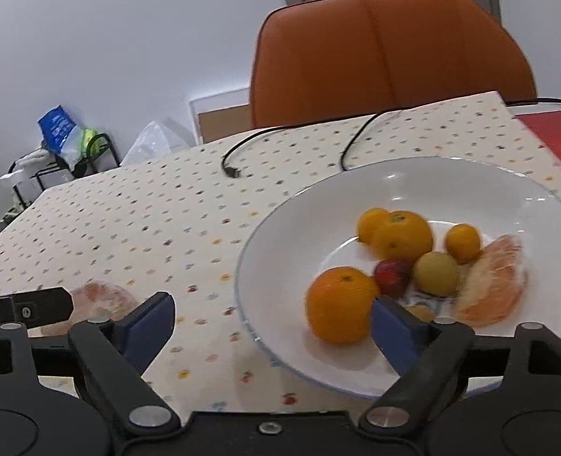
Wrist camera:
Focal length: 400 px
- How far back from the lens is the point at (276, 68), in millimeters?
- about 542 mm
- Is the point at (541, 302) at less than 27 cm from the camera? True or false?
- true
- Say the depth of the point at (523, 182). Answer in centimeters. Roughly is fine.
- about 23 cm
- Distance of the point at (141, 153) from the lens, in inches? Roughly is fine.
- about 64 in
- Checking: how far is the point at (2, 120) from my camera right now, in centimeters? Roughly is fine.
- about 184 cm
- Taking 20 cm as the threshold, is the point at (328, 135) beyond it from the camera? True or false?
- true
